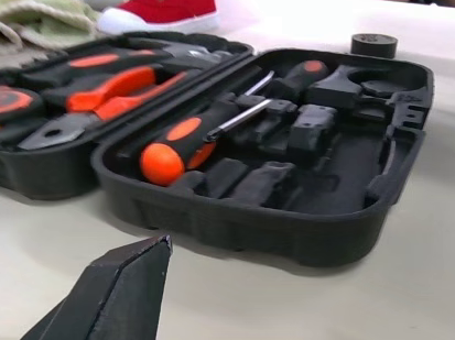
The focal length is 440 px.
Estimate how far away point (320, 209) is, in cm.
21.0
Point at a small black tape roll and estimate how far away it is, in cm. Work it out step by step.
Position in the image: (376, 45)
Edges: (351, 42), (396, 48)
Span in the image = √((396 − 351)² + (48 − 42)²) = 45 px
Actual span ≈ 4.6 cm
Distance = focal length × actual span / span in the image = 440 × 4.6 / 45 = 45.0 cm
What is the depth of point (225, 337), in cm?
14.6
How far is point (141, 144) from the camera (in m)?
0.23
